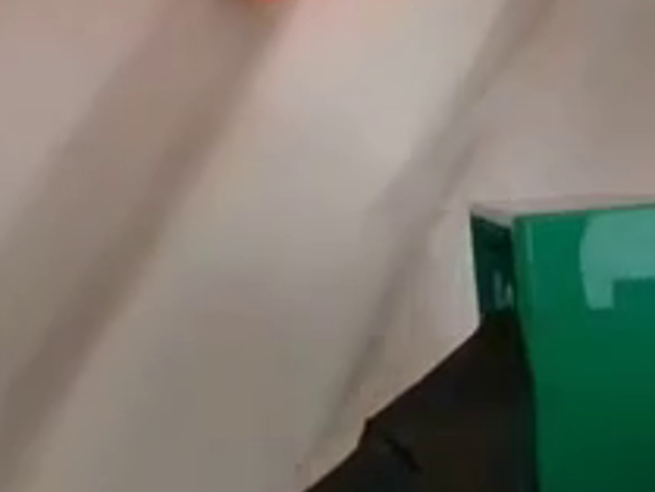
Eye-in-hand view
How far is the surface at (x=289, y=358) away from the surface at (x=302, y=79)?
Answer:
5.5 cm.
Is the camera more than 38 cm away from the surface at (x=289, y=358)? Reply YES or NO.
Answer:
NO.
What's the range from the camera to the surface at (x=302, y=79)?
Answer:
21.0 cm.
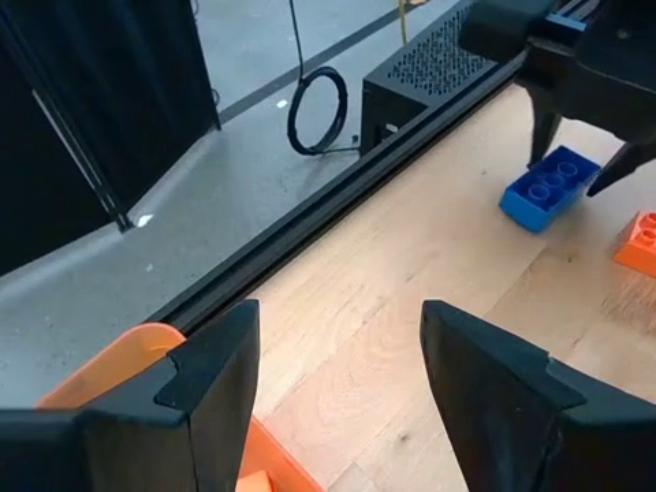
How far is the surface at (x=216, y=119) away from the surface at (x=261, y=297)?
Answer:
145.5 cm.
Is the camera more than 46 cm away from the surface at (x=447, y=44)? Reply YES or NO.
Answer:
YES.
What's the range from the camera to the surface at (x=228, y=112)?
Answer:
168.0 cm.
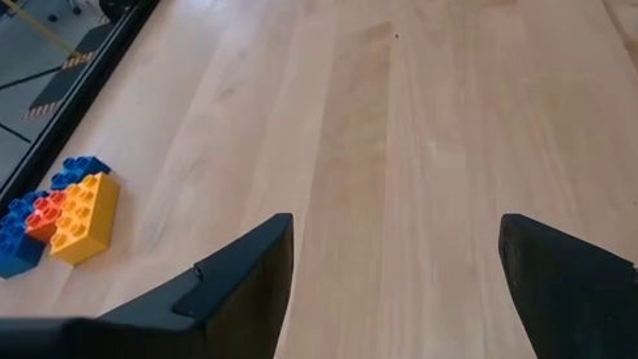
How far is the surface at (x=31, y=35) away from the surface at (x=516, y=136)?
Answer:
493.0 cm.
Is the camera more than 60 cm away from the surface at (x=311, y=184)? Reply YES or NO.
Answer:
NO.
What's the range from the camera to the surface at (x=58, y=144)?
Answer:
44.5 cm.
